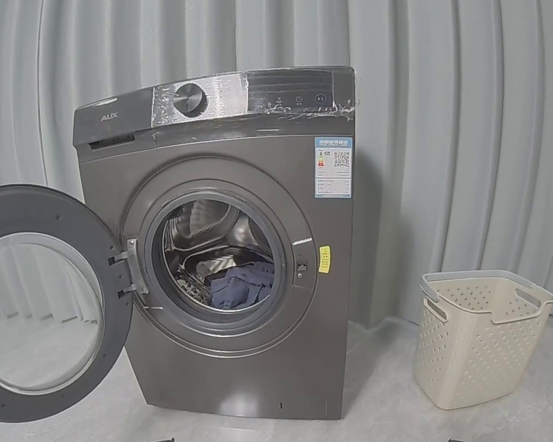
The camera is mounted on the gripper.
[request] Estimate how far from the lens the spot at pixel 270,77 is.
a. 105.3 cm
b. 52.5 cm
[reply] b. 52.5 cm
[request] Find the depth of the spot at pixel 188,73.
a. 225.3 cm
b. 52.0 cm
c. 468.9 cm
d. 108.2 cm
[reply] d. 108.2 cm
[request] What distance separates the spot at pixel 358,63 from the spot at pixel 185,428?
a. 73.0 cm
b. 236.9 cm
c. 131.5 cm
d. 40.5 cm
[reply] c. 131.5 cm
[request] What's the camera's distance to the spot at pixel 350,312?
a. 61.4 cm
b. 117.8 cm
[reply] b. 117.8 cm
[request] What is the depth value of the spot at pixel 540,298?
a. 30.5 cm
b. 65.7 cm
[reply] b. 65.7 cm
